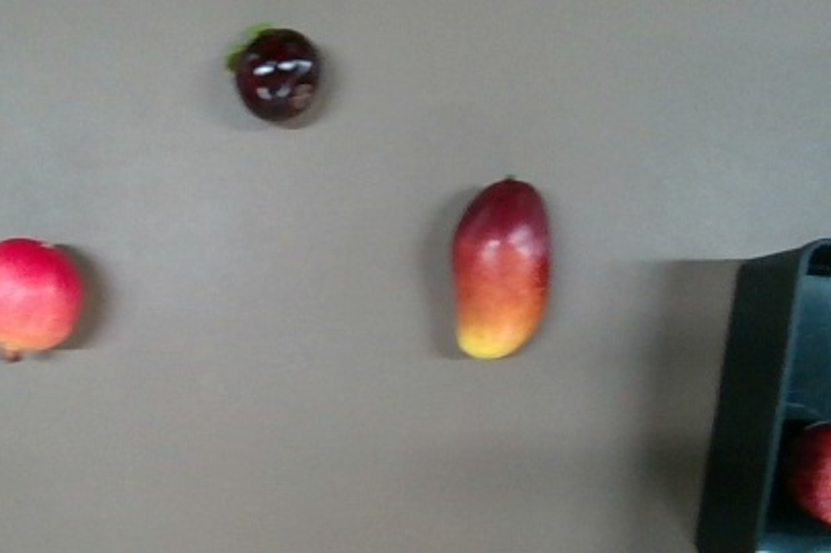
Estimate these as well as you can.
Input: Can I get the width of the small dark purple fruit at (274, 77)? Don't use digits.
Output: six centimetres
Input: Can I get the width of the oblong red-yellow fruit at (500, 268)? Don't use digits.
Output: seven centimetres
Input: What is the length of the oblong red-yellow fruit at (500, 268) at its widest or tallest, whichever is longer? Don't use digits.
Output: twelve centimetres
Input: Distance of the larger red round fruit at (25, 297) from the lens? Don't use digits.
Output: fifty-three centimetres
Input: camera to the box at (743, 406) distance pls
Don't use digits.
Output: fifty-three centimetres
